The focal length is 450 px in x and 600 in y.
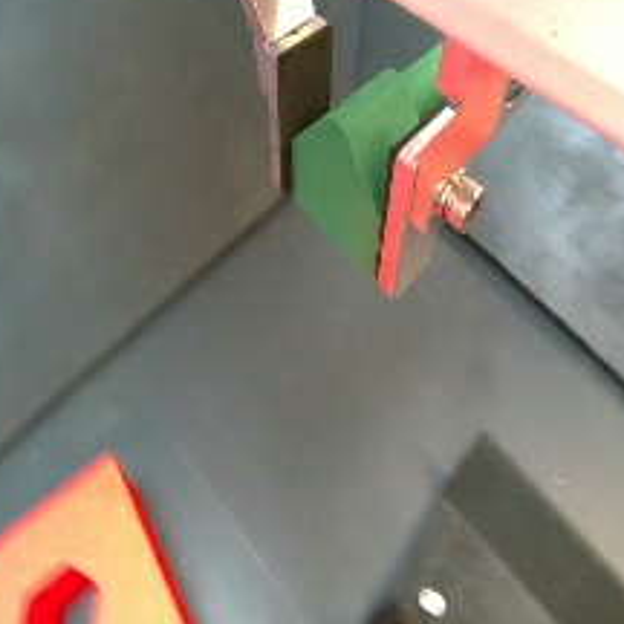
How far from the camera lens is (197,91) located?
32.3cm

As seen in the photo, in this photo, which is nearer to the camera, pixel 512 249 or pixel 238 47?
pixel 238 47

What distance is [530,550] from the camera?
0.870 ft

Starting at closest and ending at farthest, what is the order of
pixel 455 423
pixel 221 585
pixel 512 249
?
1. pixel 221 585
2. pixel 455 423
3. pixel 512 249

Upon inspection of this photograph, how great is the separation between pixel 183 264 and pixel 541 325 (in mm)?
279

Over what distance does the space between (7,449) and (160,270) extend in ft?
0.413

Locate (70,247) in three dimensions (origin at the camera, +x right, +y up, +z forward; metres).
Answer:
(-0.153, 0.031, 0.286)

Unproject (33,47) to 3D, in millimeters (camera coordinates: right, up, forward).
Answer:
(-164, 116, 264)

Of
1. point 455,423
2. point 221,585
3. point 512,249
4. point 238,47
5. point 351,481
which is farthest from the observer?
point 512,249

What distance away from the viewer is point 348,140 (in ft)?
0.431

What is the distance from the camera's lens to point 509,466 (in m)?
0.268

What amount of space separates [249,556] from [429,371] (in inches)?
6.16

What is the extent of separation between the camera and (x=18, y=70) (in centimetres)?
26.1

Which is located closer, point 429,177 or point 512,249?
point 429,177

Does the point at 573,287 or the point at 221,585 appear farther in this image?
the point at 573,287

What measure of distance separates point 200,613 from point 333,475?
99mm

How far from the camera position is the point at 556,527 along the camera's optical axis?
25.7 cm

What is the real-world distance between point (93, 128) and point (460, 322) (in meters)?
0.278

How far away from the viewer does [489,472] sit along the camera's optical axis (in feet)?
0.893

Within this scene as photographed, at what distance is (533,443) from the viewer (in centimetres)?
31.3

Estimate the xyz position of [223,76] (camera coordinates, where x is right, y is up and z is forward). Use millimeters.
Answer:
(-65, 131, 333)

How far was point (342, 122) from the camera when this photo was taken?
0.132 m

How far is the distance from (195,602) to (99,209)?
19.2 centimetres
